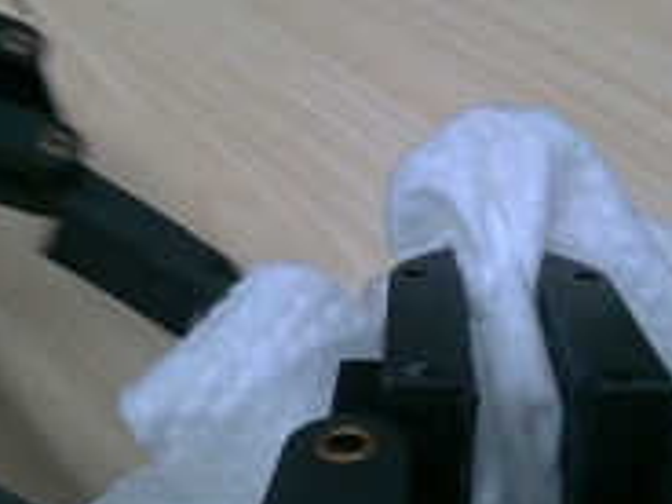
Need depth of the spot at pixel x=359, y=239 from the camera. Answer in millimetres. 220 millimetres.
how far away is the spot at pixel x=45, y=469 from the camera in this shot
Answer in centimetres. 18.6 centimetres.
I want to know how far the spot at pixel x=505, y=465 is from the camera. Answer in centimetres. 8.2 centimetres.
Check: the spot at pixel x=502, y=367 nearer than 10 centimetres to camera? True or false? True.
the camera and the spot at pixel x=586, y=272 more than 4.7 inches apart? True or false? False.
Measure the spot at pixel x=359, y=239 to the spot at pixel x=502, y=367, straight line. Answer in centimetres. 13.5 centimetres.
